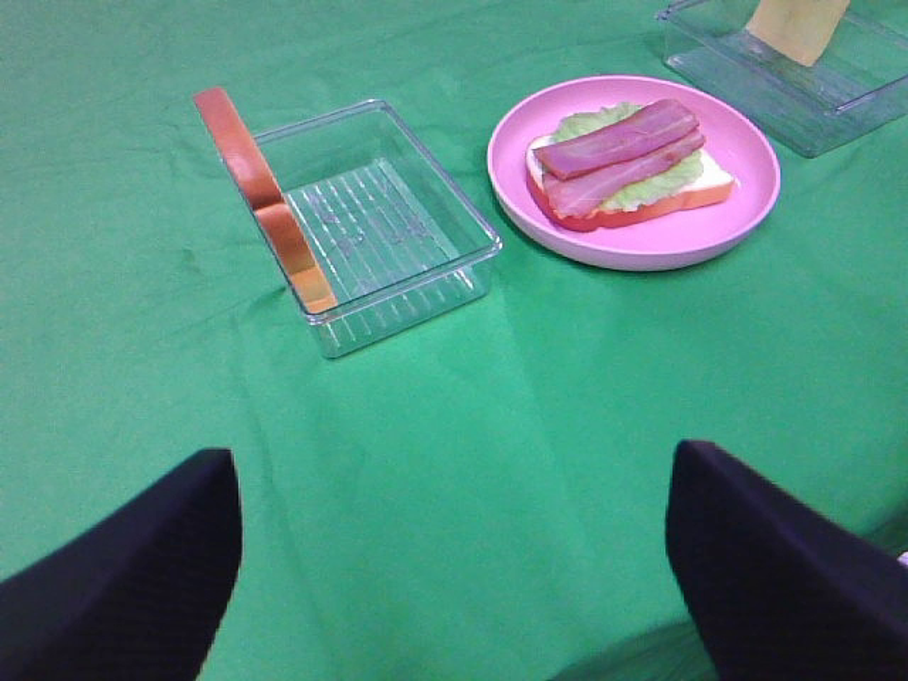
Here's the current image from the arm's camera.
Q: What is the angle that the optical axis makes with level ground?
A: 52 degrees
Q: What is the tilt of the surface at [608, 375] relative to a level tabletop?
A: 0 degrees
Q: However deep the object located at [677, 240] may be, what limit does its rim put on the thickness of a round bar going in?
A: 18.8 cm
